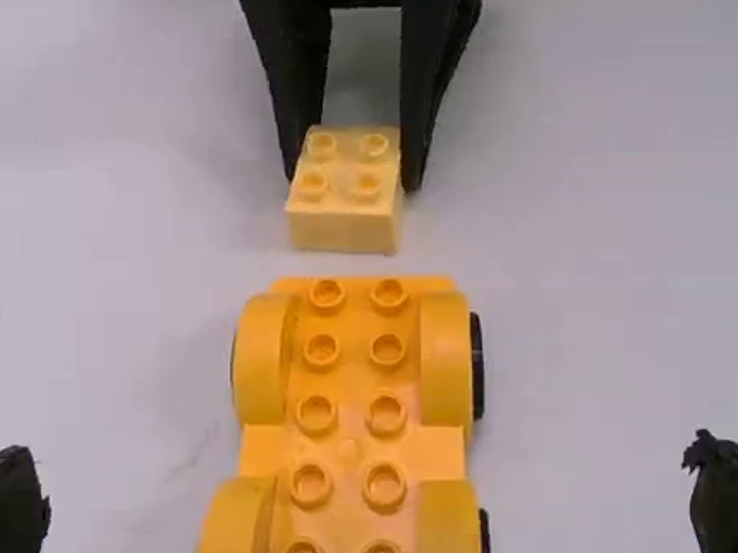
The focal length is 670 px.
How far ahead of the fingertips is the small yellow block located at (344, 206), measured along the gripper's pointing direction?
(1) 112 mm
(2) 162 mm
Answer: 1
sideways offset the small yellow block located at (344, 206) vs gripper
Answer in mm. No need to be exact.
Answer: 7 mm to the left
